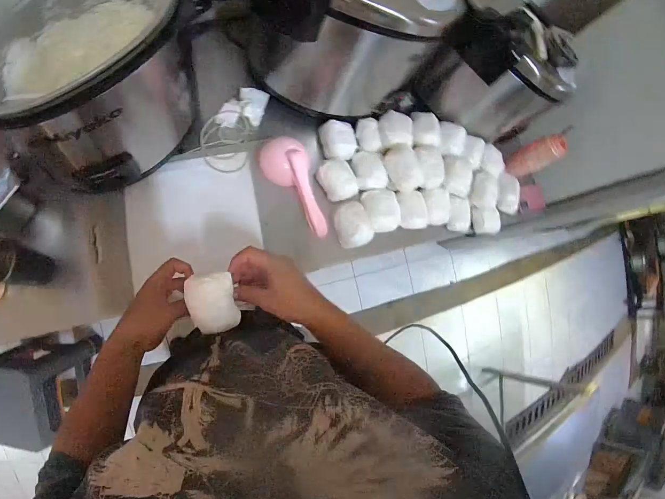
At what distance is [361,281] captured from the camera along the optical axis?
1.54 metres

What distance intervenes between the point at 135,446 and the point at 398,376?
318 mm

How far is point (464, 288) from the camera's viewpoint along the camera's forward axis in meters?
1.77

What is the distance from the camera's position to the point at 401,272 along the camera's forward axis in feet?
5.32

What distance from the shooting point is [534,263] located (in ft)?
6.24

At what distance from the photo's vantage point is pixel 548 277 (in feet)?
6.39

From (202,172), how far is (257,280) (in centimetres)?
26.8

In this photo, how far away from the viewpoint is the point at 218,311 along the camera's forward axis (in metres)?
0.39

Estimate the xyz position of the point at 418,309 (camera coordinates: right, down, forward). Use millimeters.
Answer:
(442, 292, 1606)

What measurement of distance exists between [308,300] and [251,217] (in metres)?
0.25

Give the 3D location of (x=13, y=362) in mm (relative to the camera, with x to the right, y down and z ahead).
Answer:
(-1062, 371, 661)

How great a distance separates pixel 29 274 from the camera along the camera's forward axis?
468 millimetres

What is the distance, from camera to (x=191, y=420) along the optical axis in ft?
0.85

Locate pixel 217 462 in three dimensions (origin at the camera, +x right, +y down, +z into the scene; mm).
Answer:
(-78, 159, 195)

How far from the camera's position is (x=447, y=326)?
1.69 metres
